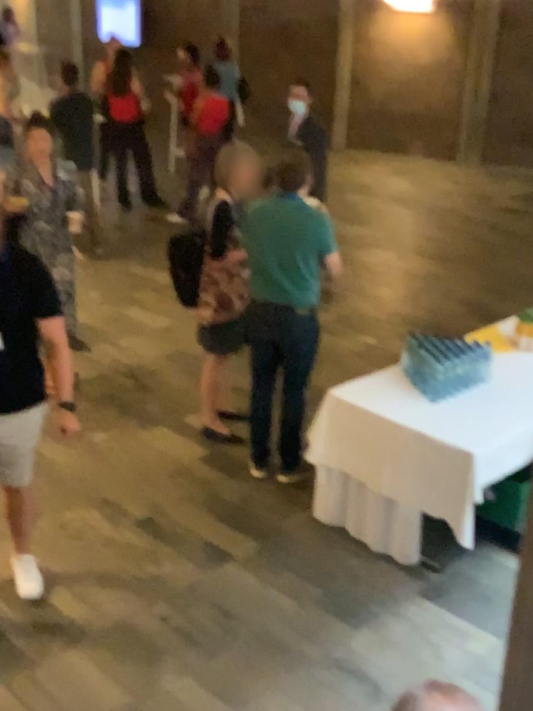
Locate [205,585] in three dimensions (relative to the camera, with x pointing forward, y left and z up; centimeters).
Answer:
(433, 28, -103)

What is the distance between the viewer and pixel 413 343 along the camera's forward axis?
16.1 ft

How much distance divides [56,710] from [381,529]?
178 cm

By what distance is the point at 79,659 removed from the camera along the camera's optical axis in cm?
383

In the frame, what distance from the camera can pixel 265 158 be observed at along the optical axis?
195 inches

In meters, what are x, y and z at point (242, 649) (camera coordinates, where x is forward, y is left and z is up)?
(3.94, 0.10, -1.21)

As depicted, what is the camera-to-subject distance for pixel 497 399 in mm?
4676

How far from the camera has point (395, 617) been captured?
13.7 feet

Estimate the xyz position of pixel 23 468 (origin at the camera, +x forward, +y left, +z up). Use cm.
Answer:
(423, 106, -50)

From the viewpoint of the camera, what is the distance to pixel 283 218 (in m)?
4.86

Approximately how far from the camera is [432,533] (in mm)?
4663

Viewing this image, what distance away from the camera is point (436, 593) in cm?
437

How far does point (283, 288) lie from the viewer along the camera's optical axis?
4939mm
